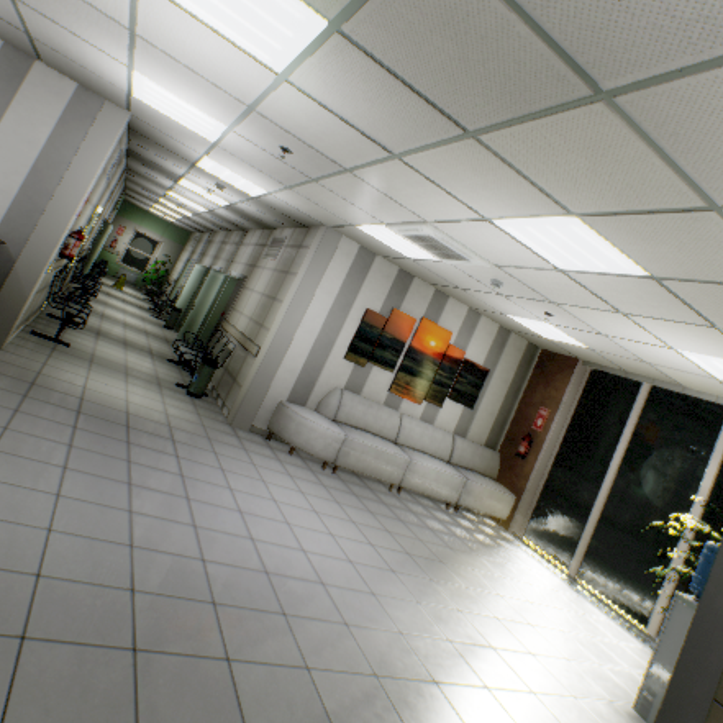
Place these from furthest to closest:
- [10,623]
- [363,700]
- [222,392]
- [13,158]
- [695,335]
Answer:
[222,392]
[13,158]
[695,335]
[363,700]
[10,623]

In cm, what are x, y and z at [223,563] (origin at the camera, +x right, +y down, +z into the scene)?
(-98, 143, 410)

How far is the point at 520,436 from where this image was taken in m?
9.89

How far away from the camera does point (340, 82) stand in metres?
3.15

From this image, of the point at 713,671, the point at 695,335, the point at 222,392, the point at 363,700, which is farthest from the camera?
the point at 222,392

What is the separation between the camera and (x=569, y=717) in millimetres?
4128

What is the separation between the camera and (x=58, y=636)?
2771mm

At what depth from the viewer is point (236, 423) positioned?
26.4ft

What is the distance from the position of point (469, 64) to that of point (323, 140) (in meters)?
2.17

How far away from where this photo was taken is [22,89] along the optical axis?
6.14 metres

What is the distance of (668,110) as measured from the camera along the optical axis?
6.66 feet

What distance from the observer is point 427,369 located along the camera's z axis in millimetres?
9122

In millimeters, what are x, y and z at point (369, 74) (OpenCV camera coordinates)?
(52, -1677, 2885)

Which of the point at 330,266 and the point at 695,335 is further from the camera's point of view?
the point at 330,266

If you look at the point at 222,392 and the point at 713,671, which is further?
the point at 222,392

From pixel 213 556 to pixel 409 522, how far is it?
142 inches

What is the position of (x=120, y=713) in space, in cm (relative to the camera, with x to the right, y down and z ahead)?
(-101, 147, 251)

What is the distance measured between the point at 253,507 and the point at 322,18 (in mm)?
4304

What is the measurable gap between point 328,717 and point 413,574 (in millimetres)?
2588

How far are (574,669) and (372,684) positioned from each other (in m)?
2.54

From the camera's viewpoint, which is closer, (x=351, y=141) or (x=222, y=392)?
(x=351, y=141)

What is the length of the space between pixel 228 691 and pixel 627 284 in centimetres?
402

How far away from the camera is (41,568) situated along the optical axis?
10.5ft
